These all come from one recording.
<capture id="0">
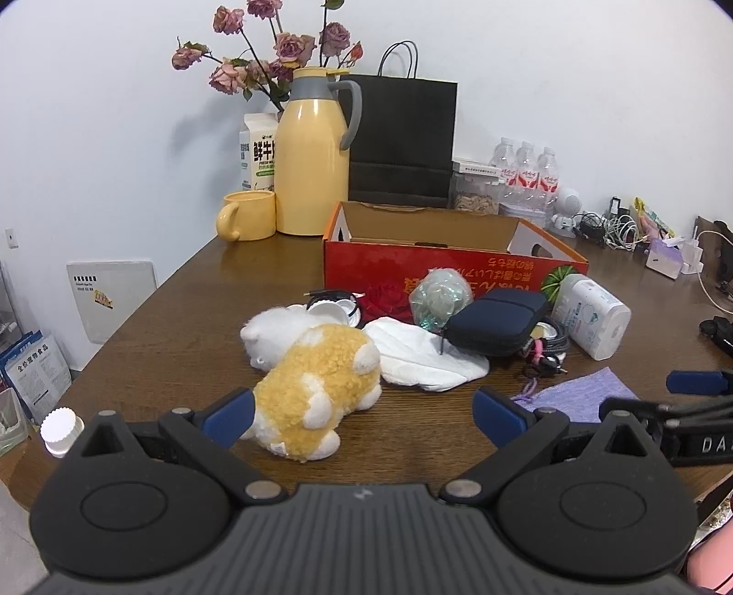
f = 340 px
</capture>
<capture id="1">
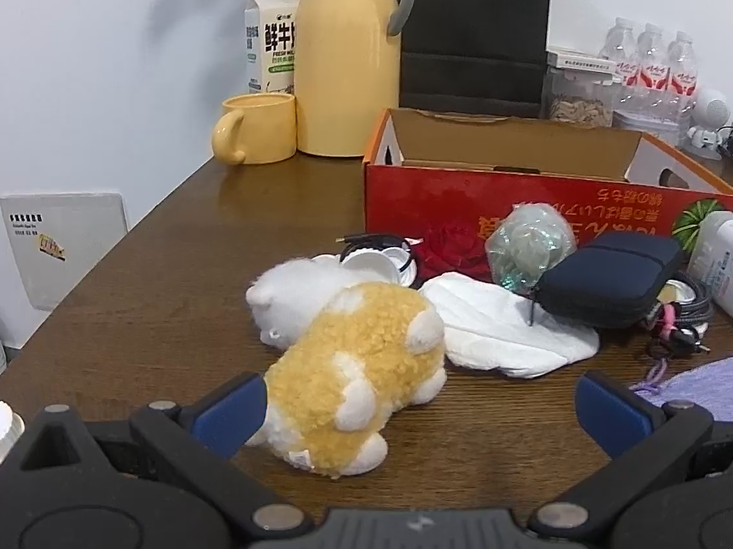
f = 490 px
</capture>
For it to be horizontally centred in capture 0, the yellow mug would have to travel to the right.
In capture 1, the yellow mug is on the left.
